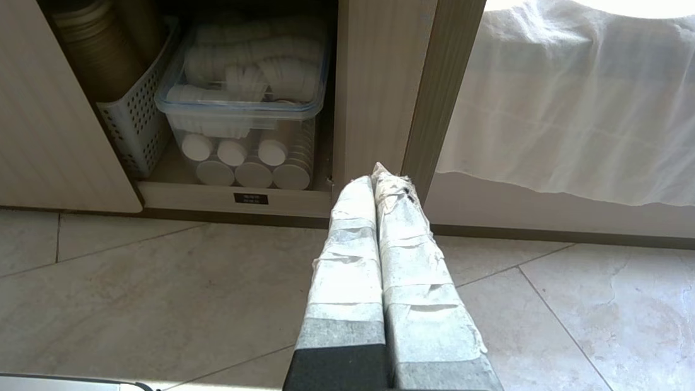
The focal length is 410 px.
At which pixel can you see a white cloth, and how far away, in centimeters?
[592, 105], 61.7 centimeters

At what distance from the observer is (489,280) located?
830 mm

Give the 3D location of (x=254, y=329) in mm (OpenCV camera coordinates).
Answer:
(-172, 248, 735)

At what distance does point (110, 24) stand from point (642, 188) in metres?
0.996

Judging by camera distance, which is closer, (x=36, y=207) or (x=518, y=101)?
(x=518, y=101)

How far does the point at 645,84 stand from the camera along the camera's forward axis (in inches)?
23.17

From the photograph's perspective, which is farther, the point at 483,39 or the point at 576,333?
the point at 576,333

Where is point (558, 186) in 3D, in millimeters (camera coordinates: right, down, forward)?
(388, -15, 750)

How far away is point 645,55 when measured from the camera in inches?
22.27

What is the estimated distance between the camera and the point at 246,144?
0.771m

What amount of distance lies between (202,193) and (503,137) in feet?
1.889

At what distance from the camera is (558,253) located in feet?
2.895

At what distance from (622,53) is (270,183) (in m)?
0.622

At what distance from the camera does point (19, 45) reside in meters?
0.544

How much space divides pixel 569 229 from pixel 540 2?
502 mm

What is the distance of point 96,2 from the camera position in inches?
26.96

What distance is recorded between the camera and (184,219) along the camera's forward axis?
2.915 ft
